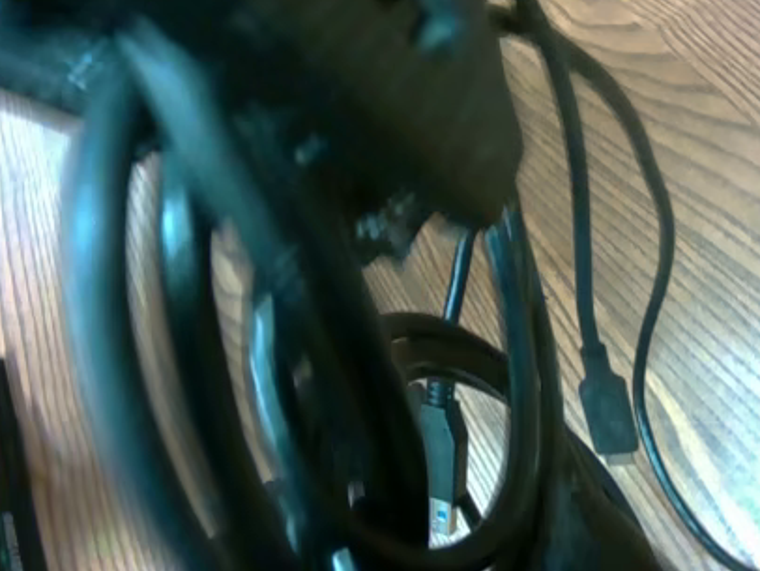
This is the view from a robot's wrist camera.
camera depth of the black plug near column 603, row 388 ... 0.298 metres
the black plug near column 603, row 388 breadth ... 0.022 metres
